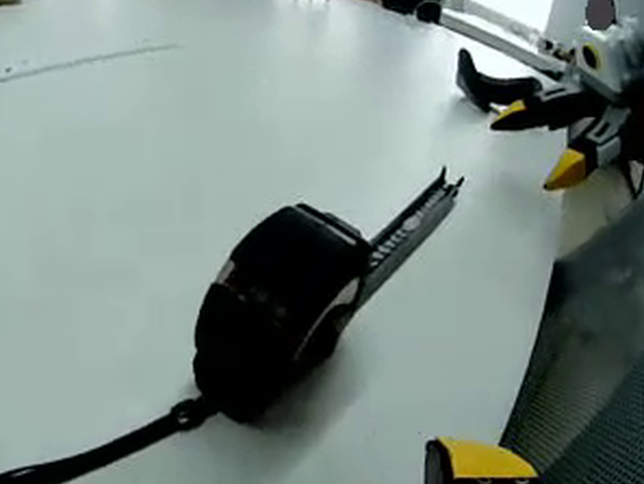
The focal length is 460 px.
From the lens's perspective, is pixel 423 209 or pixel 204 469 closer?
pixel 204 469

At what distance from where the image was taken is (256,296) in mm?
169

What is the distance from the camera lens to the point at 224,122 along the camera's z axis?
1.509 feet

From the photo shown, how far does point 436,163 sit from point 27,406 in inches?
18.67

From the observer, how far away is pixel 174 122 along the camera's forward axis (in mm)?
434

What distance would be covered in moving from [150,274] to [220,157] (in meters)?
0.167

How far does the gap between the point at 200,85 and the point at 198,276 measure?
0.343m

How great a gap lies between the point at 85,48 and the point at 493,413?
2.199ft

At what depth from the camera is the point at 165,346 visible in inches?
9.01

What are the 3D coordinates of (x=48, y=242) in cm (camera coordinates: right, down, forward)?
(-17.4, 0.0, 25.9)

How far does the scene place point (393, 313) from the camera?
0.304 meters

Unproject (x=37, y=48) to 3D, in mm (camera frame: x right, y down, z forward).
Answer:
(-401, -295, 542)

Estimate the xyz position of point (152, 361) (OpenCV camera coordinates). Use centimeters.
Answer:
(-8.4, 6.2, 21.9)

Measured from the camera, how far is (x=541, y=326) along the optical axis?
13.77 inches

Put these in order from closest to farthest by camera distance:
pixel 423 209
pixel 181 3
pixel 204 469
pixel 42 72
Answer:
pixel 204 469 → pixel 423 209 → pixel 42 72 → pixel 181 3

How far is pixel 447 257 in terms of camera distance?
376mm

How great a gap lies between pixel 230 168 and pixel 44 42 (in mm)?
458

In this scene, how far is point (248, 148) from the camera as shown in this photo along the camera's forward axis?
429 mm

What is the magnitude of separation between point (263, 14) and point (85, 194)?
0.874 metres

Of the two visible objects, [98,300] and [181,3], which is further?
[181,3]

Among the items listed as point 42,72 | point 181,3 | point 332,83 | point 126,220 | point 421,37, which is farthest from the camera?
point 421,37

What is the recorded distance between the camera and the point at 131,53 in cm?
58.9
